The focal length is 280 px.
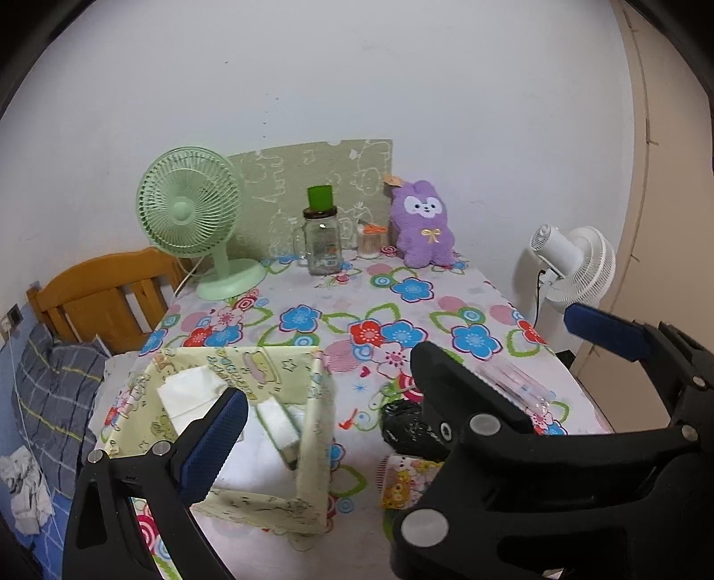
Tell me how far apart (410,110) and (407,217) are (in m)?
0.284

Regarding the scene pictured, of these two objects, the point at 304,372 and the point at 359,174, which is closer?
the point at 304,372

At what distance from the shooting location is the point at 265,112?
0.488 meters

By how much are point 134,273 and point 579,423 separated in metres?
1.038

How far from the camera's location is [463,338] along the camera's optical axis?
1.321 ft

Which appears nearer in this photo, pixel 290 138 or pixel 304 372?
pixel 304 372

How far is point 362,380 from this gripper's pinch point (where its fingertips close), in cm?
22.3

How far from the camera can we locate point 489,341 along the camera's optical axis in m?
0.392

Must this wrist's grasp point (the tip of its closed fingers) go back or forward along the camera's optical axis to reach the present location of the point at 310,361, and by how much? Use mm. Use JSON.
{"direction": "forward", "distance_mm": 131}

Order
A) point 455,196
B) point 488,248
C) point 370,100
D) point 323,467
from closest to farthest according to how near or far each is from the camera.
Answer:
point 323,467
point 370,100
point 455,196
point 488,248

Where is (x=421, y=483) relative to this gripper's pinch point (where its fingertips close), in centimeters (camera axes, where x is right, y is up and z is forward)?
(5.4, -11.5, 7.2)

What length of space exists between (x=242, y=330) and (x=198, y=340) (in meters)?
0.086

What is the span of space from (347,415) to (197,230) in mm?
398

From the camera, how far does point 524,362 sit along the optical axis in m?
0.348

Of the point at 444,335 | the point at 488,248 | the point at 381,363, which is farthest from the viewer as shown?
the point at 488,248

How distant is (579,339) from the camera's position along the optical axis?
1112mm

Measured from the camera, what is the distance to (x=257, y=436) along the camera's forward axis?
0.269 meters

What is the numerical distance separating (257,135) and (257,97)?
0.102m

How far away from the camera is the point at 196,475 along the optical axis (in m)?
0.064

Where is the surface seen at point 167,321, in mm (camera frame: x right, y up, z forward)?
(-408, -19, 478)

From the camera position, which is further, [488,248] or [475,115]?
[488,248]

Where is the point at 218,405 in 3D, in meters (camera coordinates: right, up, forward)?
(-0.055, -0.036, 0.092)

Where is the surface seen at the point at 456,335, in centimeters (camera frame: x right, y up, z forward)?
(15.0, -3.7, 40.8)

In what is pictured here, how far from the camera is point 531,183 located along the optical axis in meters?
0.660

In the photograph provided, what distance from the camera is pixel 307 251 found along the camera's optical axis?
56.6cm

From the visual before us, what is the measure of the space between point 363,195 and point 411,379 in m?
0.488

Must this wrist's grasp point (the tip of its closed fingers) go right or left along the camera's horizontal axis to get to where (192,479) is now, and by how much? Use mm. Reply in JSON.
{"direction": "left", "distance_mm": 51}
